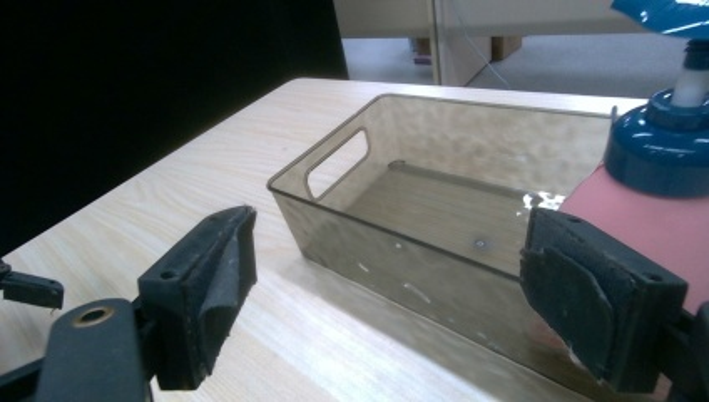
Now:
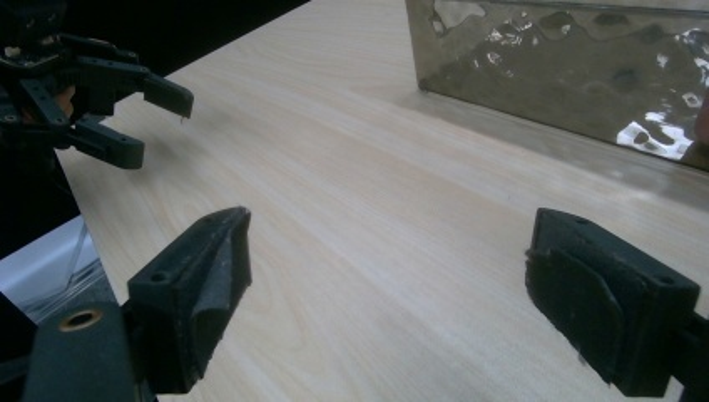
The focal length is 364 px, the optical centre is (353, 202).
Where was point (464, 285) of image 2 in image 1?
out of view
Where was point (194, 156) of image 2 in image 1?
hidden
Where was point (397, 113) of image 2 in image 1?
[280, 287]
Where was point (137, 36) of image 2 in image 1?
[41, 152]
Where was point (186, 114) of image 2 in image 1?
[57, 306]
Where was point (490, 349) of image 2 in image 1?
out of view
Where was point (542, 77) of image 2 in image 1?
[396, 277]
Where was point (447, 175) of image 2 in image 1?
[319, 378]
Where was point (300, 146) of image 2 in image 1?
hidden
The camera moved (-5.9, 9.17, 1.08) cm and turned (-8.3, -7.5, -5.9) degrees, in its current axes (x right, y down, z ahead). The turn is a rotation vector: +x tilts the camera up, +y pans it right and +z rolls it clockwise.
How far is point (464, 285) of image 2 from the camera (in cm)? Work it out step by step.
Same point in image 1: out of view, so can't triangulate
Depth ≈ 17.4 cm
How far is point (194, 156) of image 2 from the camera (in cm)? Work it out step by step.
Same point in image 1: hidden, so can't triangulate
Depth ≈ 32.1 cm
